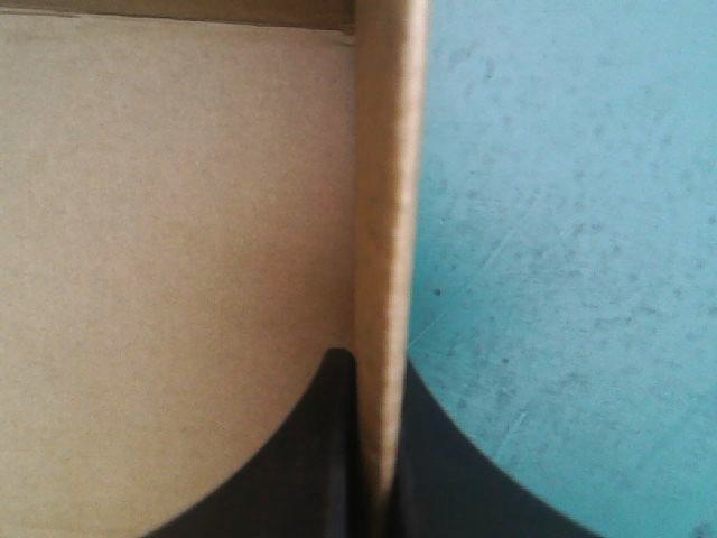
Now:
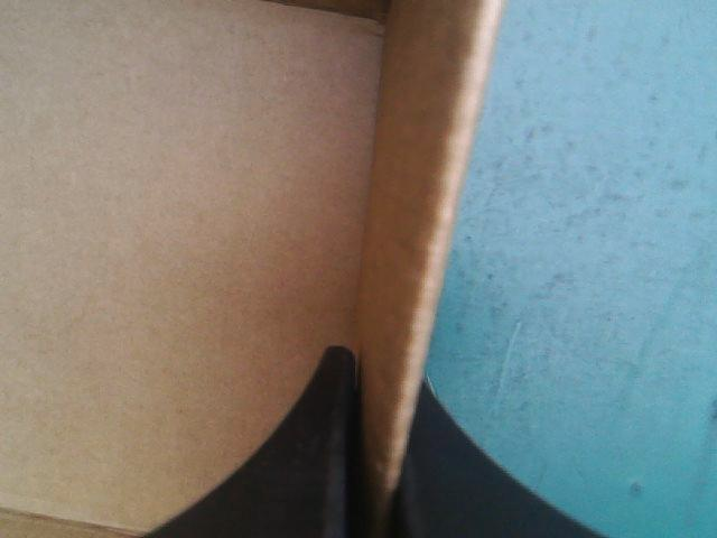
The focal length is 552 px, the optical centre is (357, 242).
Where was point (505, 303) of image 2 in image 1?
[509, 394]
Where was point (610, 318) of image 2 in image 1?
[612, 430]
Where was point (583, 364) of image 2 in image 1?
[575, 471]
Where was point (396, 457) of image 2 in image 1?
on the gripper
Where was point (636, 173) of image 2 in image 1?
[672, 289]
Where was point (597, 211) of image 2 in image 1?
[623, 320]
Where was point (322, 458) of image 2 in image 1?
on the gripper
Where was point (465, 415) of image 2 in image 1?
hidden
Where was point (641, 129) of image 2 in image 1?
[686, 246]
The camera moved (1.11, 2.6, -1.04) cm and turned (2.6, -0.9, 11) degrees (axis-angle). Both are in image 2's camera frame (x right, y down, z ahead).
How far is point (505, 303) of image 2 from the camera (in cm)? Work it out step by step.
Match in image 1: (509, 394)
Lens distortion: small
With the camera's turn undone = (509, 394) rotated by (-2.6, 0.9, -11) degrees = (549, 389)
Shift in y = 389 − 303 = 86 px
Pixels from centre = 389 − 242 = 147 px
Depth = (focal length × move down − pixels from centre × move ahead) ÷ shift = (552 × 2.6 − 147 × (-1.04)) ÷ 86 = (1435.2 − (-152.88)) ÷ 86 = 1588.08 ÷ 86 = 18.5 cm
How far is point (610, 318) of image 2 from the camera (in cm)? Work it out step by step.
Match in image 1: (612, 430)
Lens distortion: small
With the camera's turn undone = (612, 430) rotated by (-2.6, 0.9, -11) degrees = (661, 405)
Shift in y = 405 − 318 = 87 px
Pixels from centre = 405 − 242 = 163 px
Depth = (focal length × move down − pixels from centre × move ahead) ÷ shift = (552 × 2.6 − 163 × (-1.04)) ÷ 87 = (1435.2 − (-169.52)) ÷ 87 = 1604.72 ÷ 87 = 18.4 cm
